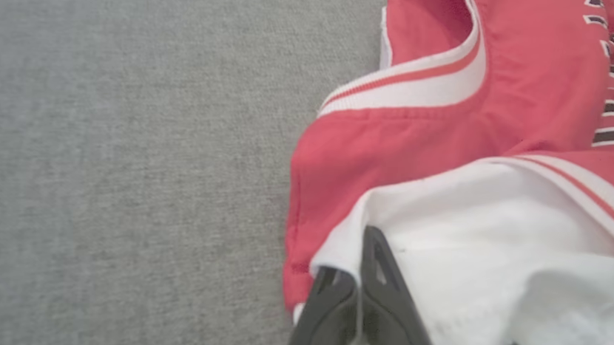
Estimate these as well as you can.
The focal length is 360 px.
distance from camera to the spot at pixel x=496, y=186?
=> I'd say 9.9 centimetres.
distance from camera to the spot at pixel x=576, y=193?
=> I'd say 9.1 centimetres.
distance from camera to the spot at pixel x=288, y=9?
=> I'd say 19.1 centimetres.
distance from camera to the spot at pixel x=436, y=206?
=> I'd say 10.1 centimetres.
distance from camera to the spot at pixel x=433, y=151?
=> I'd say 11.7 centimetres.
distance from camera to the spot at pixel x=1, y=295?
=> I'd say 9.4 centimetres.
